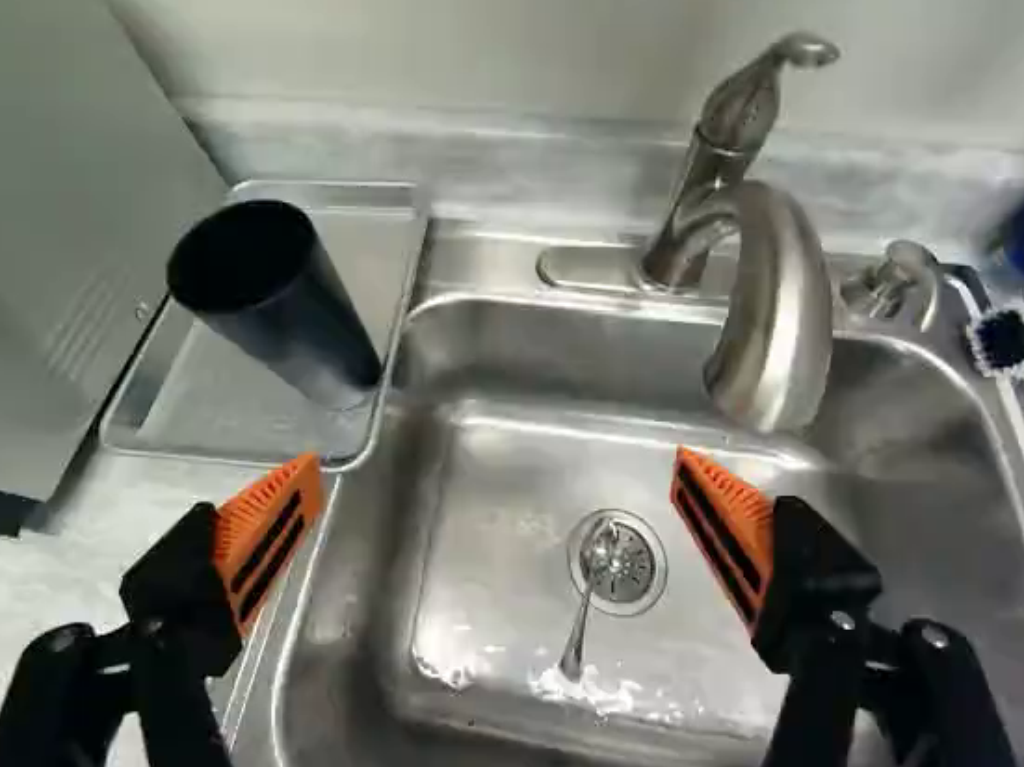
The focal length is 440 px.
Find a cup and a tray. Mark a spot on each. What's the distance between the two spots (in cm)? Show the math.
Cup: at (249, 270), depth ~ 30.0 cm
Tray: at (192, 396), depth ~ 40.4 cm
Gap across the image ~ 14.5 cm
Depth gap = 40.4 - 30.0 = 10.4 cm
Straight-line distance = sqrt(gap across the image**2 + depth gap**2) = sqrt(14.5**2 + 10.4**2) = 17.8 cm
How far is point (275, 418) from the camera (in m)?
0.389
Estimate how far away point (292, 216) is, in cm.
27.5
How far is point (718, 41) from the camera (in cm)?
35.7
